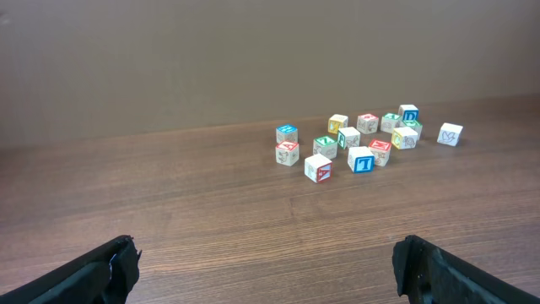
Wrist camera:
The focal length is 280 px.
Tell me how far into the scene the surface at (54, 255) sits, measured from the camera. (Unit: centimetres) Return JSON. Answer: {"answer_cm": 31.8}
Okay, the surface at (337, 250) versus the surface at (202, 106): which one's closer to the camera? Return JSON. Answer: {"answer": "surface at (337, 250)"}
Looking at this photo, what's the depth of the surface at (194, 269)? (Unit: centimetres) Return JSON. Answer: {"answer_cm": 29.2}
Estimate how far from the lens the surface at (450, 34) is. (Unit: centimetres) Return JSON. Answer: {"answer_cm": 58.9}
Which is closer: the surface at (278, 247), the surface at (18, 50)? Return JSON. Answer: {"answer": "surface at (278, 247)"}
